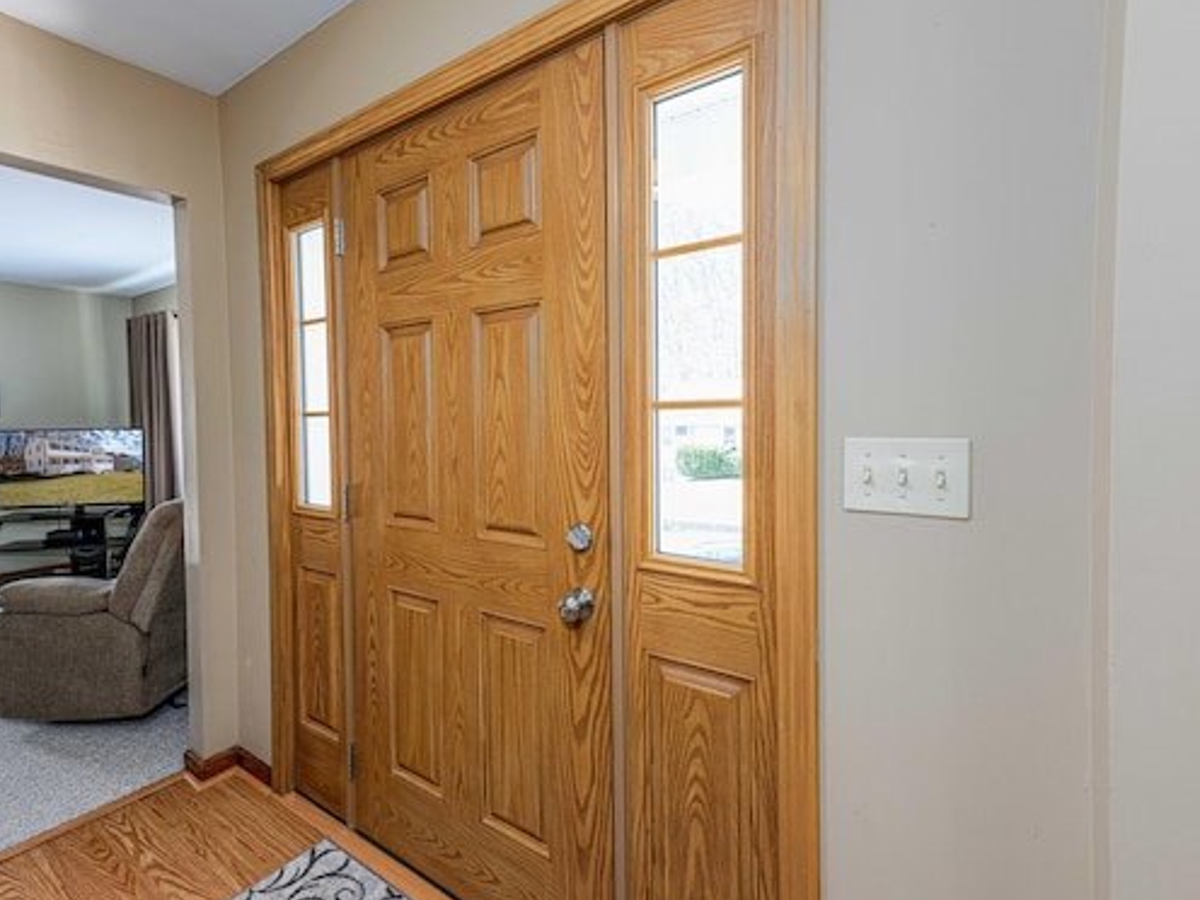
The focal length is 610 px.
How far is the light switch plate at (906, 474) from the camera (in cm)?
93.4
